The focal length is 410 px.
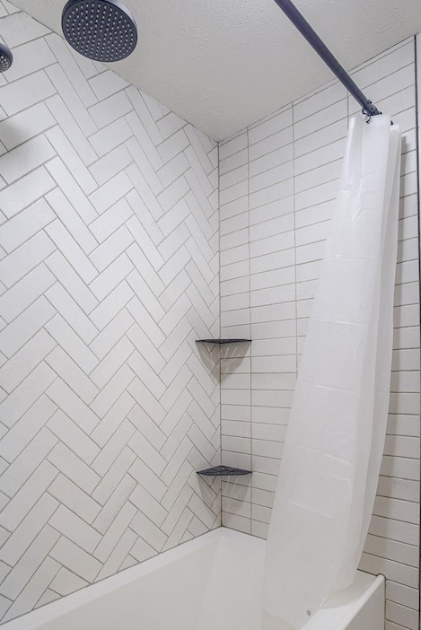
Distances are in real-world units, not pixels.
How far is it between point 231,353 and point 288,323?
37 cm

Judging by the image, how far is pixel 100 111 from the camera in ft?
5.69

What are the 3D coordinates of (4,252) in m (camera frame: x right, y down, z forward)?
(-0.69, -0.20, 1.37)

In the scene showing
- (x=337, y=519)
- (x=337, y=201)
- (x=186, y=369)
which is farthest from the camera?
(x=186, y=369)

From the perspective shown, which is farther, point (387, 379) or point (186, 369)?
point (186, 369)

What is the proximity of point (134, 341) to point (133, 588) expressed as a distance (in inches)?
38.4

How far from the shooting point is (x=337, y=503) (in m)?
1.36

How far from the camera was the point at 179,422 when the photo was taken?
188cm

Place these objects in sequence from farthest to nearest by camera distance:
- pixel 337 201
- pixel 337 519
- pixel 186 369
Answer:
pixel 186 369
pixel 337 201
pixel 337 519

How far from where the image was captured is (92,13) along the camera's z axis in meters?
0.95

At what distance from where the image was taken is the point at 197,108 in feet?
6.83

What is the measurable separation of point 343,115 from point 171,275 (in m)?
1.01

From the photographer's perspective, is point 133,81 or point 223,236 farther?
point 223,236

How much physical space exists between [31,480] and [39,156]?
113 cm

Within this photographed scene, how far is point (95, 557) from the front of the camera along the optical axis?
1.46 m

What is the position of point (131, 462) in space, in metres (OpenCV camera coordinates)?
(-0.33, 0.62, 1.64)

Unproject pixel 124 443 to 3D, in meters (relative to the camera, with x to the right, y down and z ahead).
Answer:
(-0.35, 0.53, 1.62)

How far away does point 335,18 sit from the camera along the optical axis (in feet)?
5.32

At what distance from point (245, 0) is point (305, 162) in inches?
26.2

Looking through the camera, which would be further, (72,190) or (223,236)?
(223,236)

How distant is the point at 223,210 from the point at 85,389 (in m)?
1.26

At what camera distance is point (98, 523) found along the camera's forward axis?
1486 mm

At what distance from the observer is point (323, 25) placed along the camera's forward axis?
1658 millimetres
